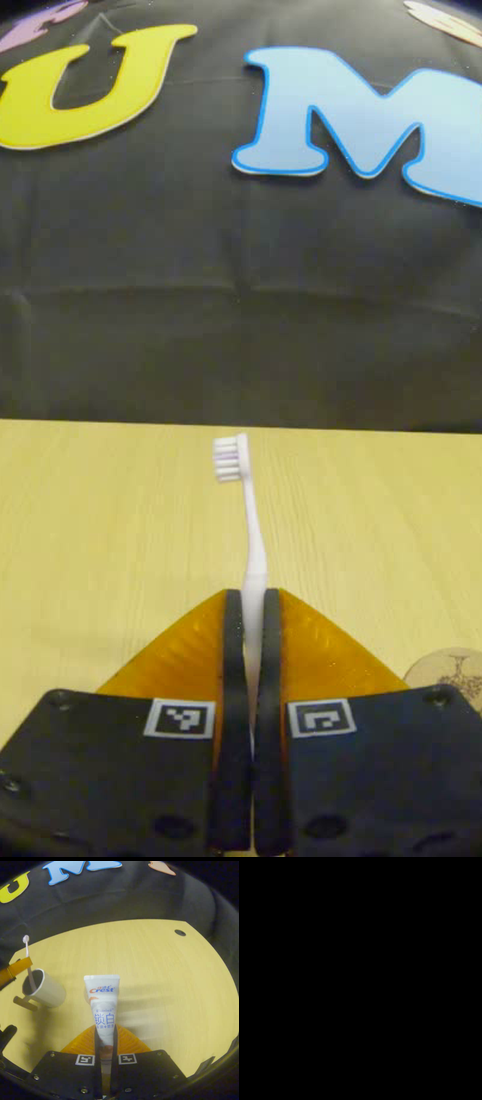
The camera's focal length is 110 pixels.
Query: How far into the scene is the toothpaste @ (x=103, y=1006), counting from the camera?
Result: The depth is 0.116 meters.
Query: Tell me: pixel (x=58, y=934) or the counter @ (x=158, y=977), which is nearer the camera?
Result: Looks like the counter @ (x=158, y=977).
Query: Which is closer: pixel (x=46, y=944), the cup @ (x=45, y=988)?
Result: The cup @ (x=45, y=988), I think.
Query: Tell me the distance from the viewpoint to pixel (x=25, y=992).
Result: That's 0.154 meters.
